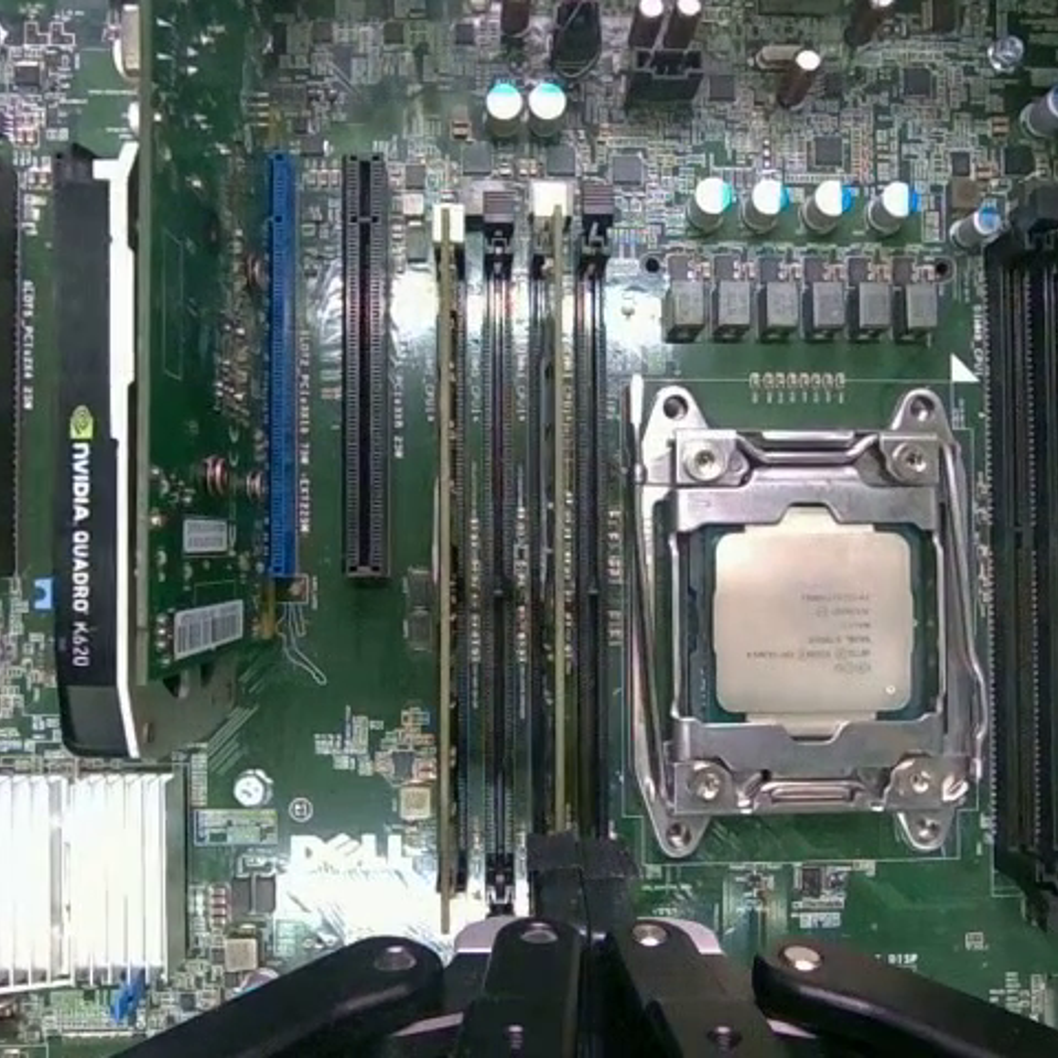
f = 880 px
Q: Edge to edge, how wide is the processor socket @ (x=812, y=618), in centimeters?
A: 4.4 centimeters
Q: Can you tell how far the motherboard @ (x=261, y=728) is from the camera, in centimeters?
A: 19.0 centimeters
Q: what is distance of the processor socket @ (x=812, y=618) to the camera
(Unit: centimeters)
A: 18.7 centimeters
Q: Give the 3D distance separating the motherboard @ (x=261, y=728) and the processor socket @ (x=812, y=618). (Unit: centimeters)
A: 12.1 centimeters
